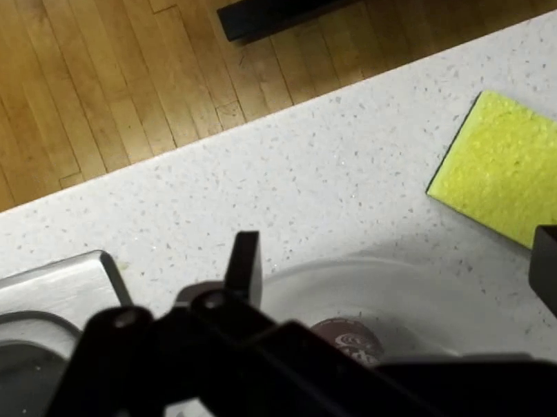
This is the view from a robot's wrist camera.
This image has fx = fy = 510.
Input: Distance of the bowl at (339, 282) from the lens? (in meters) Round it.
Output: about 0.32 meters
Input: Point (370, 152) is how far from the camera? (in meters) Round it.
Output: about 0.31 meters
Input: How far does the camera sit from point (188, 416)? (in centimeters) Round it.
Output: about 31 centimeters
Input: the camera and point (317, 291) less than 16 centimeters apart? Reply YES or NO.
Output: NO
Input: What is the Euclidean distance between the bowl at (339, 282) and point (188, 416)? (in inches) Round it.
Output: about 5 inches
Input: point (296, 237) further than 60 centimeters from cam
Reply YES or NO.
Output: NO
